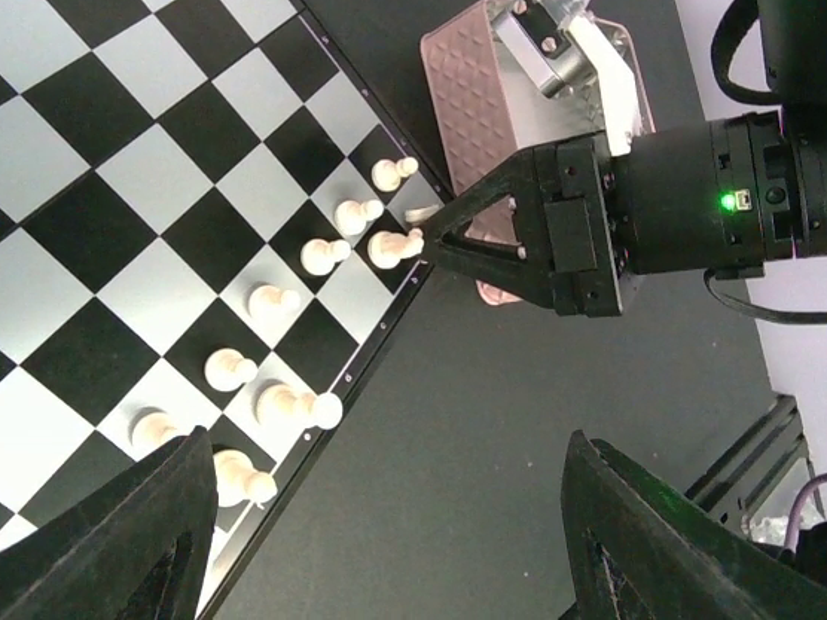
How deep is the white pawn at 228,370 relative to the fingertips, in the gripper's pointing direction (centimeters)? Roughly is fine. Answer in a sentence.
Measured along the approach axis, the fingertips are short of the white pawn at 228,370 by 11 centimeters.

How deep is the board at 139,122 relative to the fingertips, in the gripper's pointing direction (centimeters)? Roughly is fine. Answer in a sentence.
Measured along the approach axis, the fingertips are short of the board at 139,122 by 15 centimeters.

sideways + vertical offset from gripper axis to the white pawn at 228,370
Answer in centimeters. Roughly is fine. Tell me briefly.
Move 6 centimeters left and 6 centimeters down.

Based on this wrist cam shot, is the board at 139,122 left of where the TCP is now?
yes

